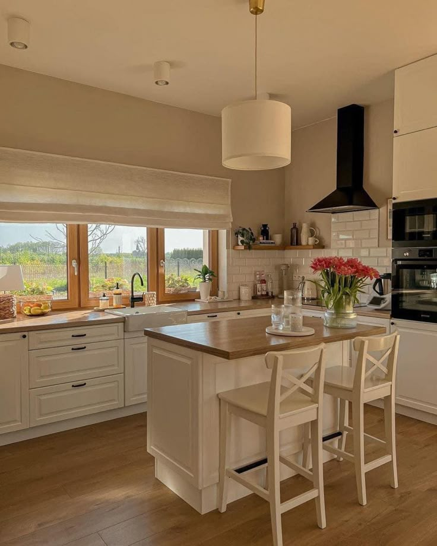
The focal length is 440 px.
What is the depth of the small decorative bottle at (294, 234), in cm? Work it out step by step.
Edges: (294, 222), (294, 246)
Actual span ≈ 28.7 cm
Apparent span = 246 - 222 = 24 px
Distance = focal length · actual span / apparent span = 440 · 28.7 / 24 = 526.2 cm
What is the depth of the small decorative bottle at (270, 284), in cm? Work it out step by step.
Edges: (269, 273), (270, 298)
Actual span ≈ 29.9 cm
Apparent span = √((270 - 269)² + (298 - 273)²) = 25 px
Distance = focal length · actual span / apparent span = 440 · 29.9 / 25 = 526.2 cm
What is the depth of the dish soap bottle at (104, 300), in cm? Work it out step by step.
Edges: (104, 292), (104, 309)
Actual span ≈ 15.4 cm
Apparent span = 309 - 292 = 17 px
Distance = focal length · actual span / apparent span = 440 · 15.4 / 17 = 398.6 cm
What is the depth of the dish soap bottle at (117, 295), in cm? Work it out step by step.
Edges: (117, 282), (117, 308)
Actual span ≈ 24.5 cm
Apparent span = 308 - 282 = 26 px
Distance = focal length · actual span / apparent span = 440 · 24.5 / 26 = 414.6 cm
